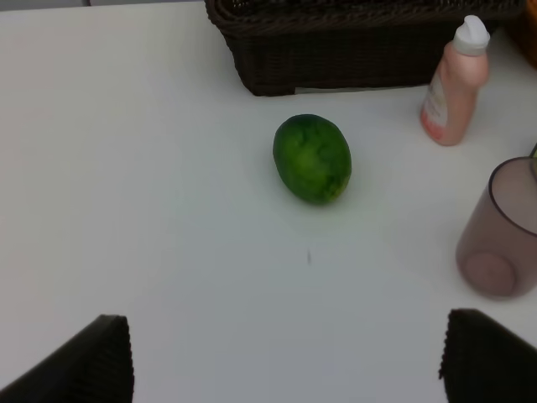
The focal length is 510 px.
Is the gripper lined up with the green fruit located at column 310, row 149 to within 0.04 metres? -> No.
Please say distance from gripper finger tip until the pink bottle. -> 0.367 metres.
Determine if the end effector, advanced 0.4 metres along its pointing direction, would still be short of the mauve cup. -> No.
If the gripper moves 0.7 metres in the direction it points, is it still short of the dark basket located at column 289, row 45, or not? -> No.
